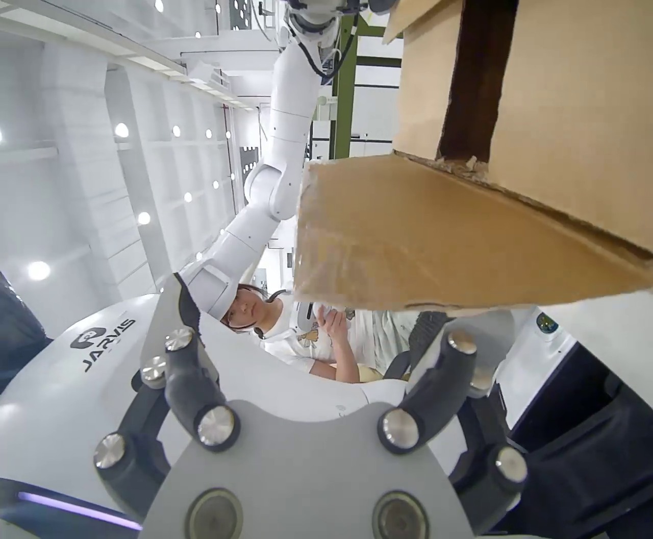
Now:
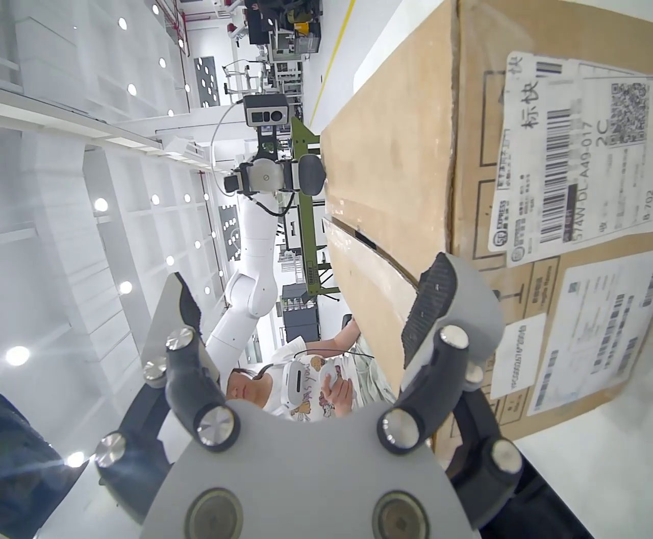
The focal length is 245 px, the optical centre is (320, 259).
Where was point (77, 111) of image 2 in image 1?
[101, 24]
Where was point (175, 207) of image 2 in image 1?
[196, 143]
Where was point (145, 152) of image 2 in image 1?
[168, 77]
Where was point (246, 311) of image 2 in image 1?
[267, 209]
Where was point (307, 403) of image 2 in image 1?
[316, 332]
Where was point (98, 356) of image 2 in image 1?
[116, 279]
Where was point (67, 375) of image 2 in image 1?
[85, 294]
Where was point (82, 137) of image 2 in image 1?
[105, 53]
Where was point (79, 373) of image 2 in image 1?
[97, 294]
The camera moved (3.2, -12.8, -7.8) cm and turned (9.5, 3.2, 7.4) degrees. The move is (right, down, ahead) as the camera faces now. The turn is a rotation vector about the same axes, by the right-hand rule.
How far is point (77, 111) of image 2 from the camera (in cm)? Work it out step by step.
In image 1: (101, 24)
Lens distortion: too large to triangulate
Estimated depth ≈ 350.9 cm
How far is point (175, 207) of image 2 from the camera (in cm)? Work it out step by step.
In image 1: (196, 143)
Lens distortion: small
Without the rotation = (196, 143) rotated by (-9.5, -3.2, -7.4) degrees = (175, 204)
Parallax in y = 204 − 207 = -3 px, too small to triangulate
Estimated depth ≈ 588.2 cm
